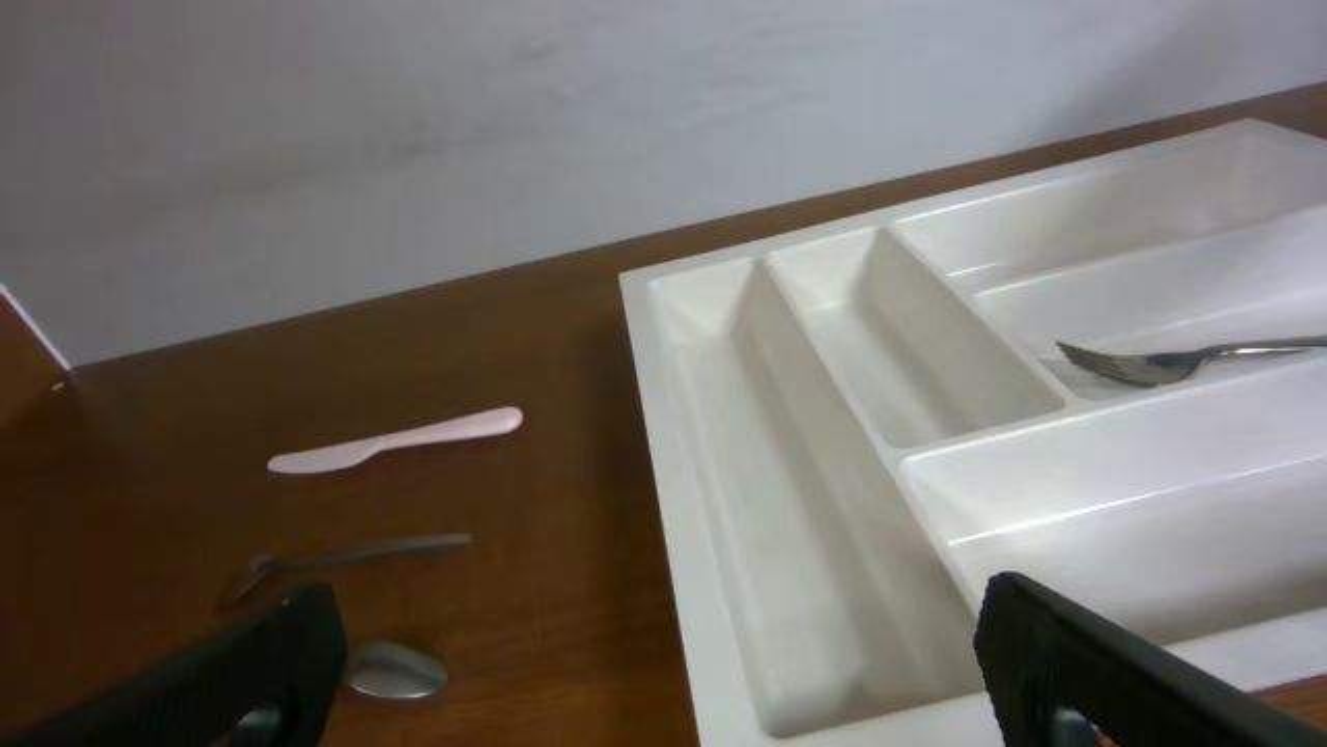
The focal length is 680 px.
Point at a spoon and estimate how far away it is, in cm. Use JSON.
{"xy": [394, 673], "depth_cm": 28.0}
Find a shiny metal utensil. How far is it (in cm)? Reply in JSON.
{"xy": [1168, 364], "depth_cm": 33.9}
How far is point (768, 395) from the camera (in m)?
0.393
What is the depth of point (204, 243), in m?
0.575
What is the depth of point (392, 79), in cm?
52.4
